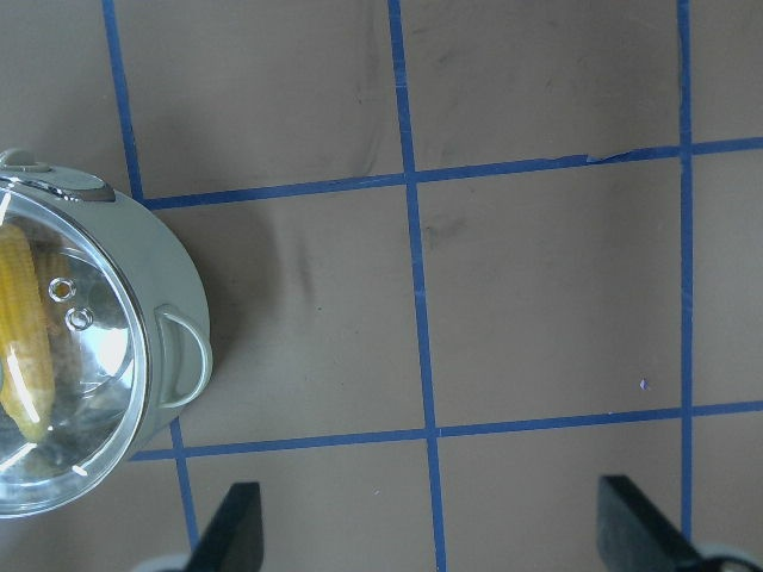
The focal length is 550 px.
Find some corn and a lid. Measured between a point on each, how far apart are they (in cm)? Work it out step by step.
Corn: at (28, 393), depth ≈ 43.7 cm
Lid: at (73, 346), depth ≈ 46.1 cm
Difference across the image ≈ 4.2 cm
Depth difference = 46.1 - 43.7 = 2.4 cm
Straight-line distance = √(difference across the image² + depth difference²) = √(4.2² + 2.4²) = 4.8 cm
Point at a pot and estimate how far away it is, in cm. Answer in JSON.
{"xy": [107, 352], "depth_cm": 47.0}
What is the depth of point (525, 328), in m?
0.51
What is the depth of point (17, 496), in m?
0.40
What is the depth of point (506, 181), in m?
0.48
